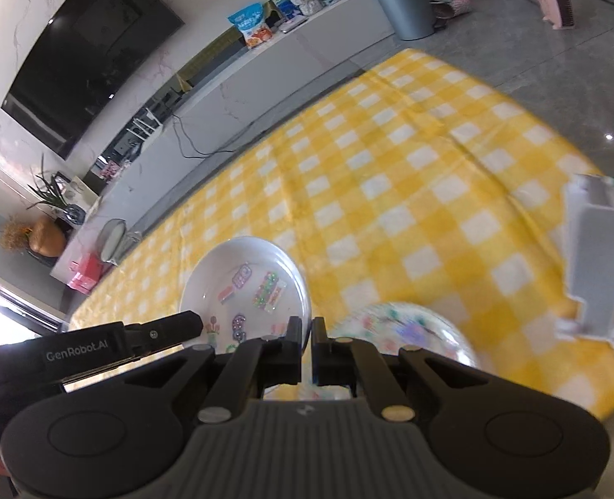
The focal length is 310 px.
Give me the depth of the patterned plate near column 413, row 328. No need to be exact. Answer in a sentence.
From the viewpoint of this photo, the patterned plate near column 413, row 328 is 23 cm away.
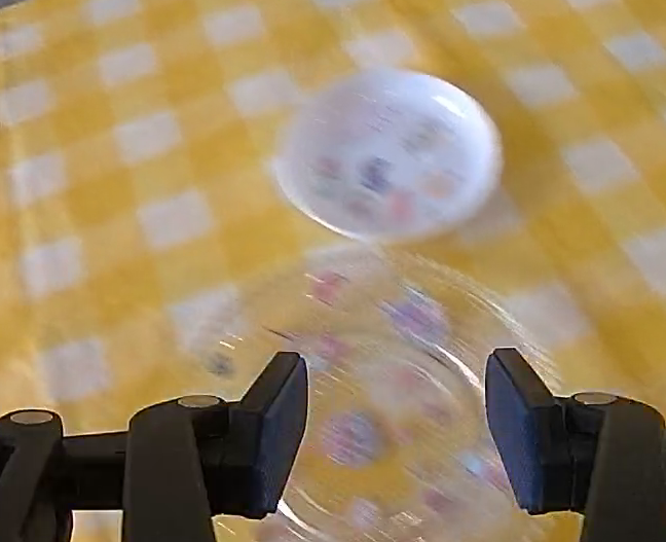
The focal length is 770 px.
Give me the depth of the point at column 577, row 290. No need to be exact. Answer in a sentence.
From the viewpoint of this photo, the point at column 577, row 290 is 31 cm away.
